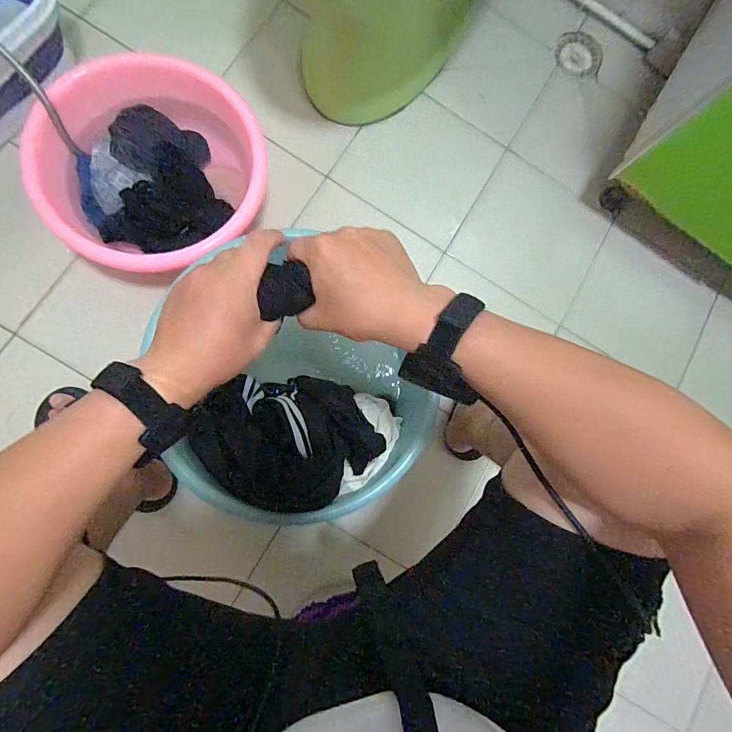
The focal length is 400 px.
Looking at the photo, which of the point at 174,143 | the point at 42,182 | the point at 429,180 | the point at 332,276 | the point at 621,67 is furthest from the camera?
the point at 621,67

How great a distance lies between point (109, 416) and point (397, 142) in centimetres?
85.6

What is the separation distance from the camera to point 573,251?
934 millimetres

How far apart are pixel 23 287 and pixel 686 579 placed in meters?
1.17

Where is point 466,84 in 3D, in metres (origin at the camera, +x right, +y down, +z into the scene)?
(0.235, -0.657, 0.931)

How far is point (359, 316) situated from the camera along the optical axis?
0.995 feet

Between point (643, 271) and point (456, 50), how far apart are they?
67.0 cm

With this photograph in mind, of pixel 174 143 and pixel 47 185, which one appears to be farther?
pixel 174 143

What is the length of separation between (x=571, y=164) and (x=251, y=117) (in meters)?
0.74

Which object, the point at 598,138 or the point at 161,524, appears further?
the point at 598,138

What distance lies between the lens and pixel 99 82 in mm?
672

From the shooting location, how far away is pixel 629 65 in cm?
101.7

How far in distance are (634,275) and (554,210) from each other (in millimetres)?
238

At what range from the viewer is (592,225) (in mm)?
931

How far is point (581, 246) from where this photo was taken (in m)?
0.93

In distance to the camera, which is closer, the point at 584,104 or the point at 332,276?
the point at 332,276

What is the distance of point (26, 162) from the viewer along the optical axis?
2.059 ft

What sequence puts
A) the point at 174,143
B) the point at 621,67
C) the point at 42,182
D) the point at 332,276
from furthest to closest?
the point at 621,67 > the point at 174,143 > the point at 42,182 > the point at 332,276

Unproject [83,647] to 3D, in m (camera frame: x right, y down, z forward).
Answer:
(-0.230, 0.229, 0.324)

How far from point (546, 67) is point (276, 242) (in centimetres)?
105.2

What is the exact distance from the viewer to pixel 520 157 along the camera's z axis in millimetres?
959

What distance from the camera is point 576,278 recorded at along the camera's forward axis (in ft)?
3.00

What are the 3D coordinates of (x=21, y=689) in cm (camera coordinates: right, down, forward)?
(-24.6, 23.1, 28.4)
